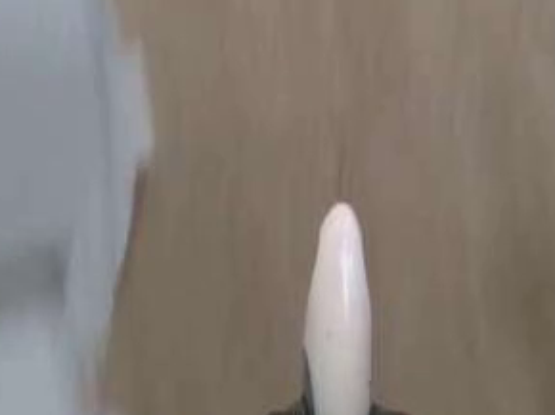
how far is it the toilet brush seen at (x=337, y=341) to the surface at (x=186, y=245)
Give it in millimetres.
around 379 millimetres

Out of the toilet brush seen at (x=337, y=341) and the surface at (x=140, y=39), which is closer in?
the toilet brush seen at (x=337, y=341)

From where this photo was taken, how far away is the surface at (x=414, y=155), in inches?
around 17.9 inches

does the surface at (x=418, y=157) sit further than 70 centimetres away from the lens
nope

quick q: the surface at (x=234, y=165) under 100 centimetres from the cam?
yep

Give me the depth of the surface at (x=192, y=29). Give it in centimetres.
around 53.0 centimetres

